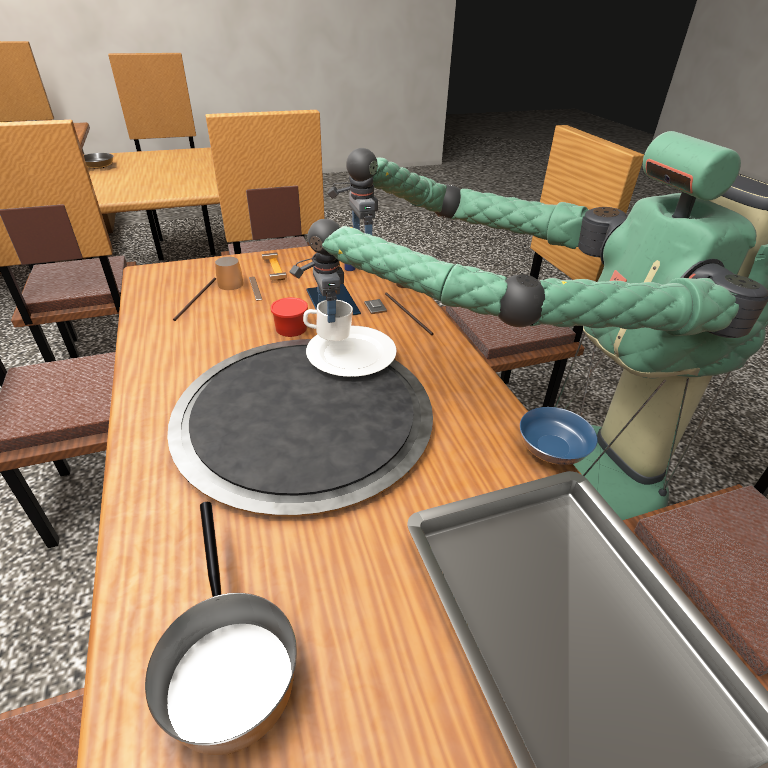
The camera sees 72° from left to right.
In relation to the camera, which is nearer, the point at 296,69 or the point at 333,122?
the point at 296,69

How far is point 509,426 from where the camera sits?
1.334m

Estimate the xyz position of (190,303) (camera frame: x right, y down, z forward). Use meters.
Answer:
(-0.653, -0.272, 1.765)

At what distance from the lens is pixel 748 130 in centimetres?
569.4

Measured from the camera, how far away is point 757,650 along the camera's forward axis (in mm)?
1131

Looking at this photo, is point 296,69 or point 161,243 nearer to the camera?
point 161,243

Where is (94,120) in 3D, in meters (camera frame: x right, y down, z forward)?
(-2.532, -2.305, 4.573)

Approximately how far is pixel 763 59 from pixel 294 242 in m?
5.767

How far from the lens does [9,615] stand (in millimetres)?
1688

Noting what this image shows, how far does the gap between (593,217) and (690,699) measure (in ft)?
4.141

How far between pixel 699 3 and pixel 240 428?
7.560m

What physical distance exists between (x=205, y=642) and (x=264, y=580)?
5.59 inches

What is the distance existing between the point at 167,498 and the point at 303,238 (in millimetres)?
1977

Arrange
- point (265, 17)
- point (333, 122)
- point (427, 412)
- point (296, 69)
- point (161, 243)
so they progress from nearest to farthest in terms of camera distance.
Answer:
1. point (427, 412)
2. point (161, 243)
3. point (265, 17)
4. point (296, 69)
5. point (333, 122)

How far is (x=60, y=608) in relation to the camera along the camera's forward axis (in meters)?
1.710

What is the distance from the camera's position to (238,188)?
2162 millimetres

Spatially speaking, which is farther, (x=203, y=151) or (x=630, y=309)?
(x=203, y=151)

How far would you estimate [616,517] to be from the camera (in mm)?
1054

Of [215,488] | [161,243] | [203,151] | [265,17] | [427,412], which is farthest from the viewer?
[265,17]

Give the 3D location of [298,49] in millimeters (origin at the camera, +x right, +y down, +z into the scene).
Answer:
(-779, -3046, 4761)

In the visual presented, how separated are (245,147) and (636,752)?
7.164 ft

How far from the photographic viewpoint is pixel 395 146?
5.572 meters

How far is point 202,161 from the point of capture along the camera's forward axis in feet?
10.154
